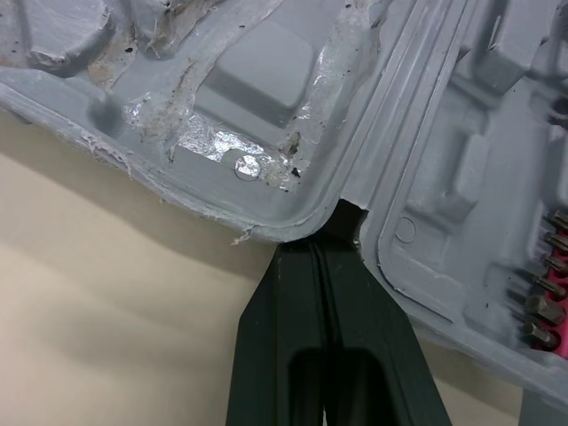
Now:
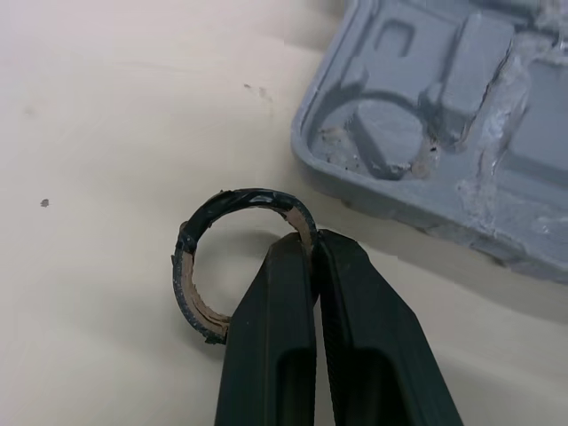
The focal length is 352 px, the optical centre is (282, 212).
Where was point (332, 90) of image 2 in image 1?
out of view
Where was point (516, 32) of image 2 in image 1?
out of view
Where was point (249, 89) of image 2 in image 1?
out of view
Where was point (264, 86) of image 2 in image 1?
out of view
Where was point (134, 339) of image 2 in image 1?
out of view
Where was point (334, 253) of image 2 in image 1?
on the gripper
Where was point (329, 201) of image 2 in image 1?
out of view
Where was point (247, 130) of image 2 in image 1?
out of view
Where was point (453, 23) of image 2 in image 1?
out of view
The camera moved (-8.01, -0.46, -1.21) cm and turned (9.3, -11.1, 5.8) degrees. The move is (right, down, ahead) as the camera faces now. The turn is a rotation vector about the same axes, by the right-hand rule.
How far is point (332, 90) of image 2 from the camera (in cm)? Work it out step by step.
In image 1: out of view, so can't triangulate
Depth by eye ≈ 12.1 cm
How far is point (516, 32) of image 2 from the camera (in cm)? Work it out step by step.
In image 1: out of view, so can't triangulate
Depth by eye ≈ 14.1 cm
